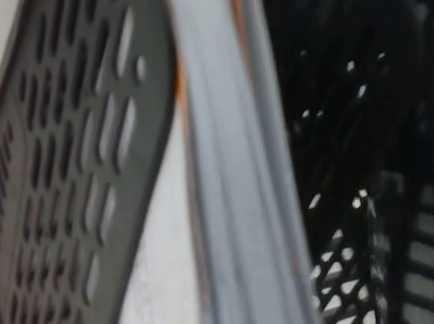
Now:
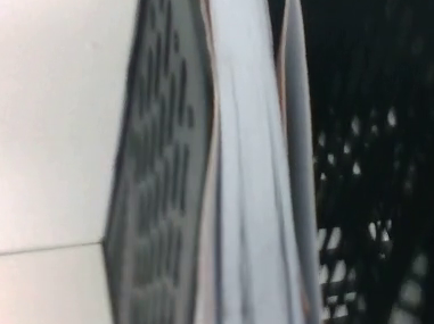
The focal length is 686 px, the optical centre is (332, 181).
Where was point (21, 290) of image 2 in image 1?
out of view
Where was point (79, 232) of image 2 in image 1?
out of view
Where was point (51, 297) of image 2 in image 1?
out of view
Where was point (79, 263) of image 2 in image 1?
out of view
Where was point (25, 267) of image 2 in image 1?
out of view
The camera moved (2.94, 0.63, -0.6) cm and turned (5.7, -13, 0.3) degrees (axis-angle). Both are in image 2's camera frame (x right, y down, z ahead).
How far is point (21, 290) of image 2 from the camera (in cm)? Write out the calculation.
Match in image 1: out of view, so can't triangulate
Depth: about 40.3 cm
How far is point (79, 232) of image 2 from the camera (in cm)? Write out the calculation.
Match in image 1: out of view, so can't triangulate
Depth: about 43.6 cm
